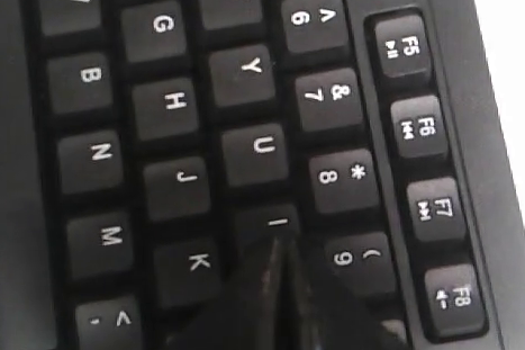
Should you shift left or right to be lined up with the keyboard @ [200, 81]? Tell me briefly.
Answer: Pretty sure it's left.
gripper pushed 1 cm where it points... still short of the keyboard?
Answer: yes
